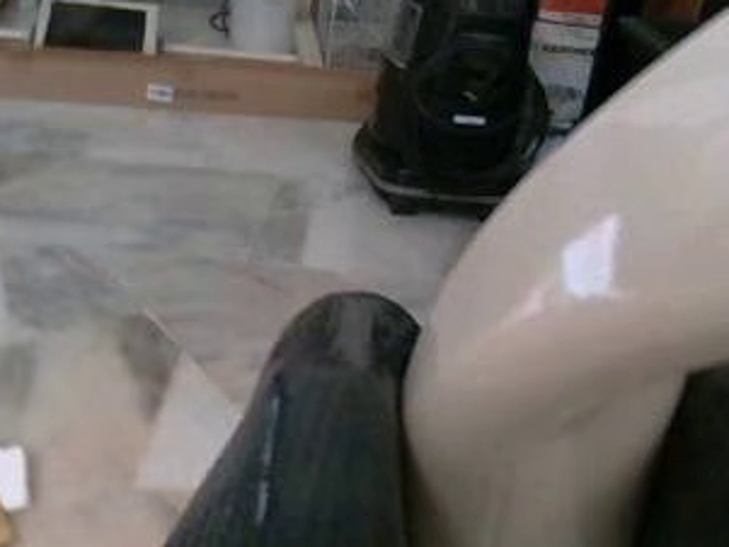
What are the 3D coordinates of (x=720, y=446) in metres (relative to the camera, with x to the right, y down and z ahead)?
(0.025, 0.012, 0.068)

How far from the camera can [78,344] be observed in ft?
4.23

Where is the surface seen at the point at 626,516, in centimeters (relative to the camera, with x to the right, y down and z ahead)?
(2.0, 1.9, 7.5)

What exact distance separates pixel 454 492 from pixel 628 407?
1.6cm

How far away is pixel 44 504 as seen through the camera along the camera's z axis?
1056mm

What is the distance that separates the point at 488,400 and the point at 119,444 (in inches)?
44.96

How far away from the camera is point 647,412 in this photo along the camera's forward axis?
0.07m

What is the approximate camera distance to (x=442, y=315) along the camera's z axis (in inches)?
2.90

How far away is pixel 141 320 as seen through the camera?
53.37 inches

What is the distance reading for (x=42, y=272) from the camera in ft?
4.64

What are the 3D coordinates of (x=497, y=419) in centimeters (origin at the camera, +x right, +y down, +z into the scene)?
(0.9, 1.0, 6.6)

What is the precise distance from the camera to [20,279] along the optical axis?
1396mm

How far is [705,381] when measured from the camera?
7.2 centimetres

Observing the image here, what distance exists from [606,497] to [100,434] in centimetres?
114.8

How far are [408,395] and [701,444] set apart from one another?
0.070ft

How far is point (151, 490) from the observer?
1.10 m

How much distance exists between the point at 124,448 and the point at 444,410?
1130 millimetres
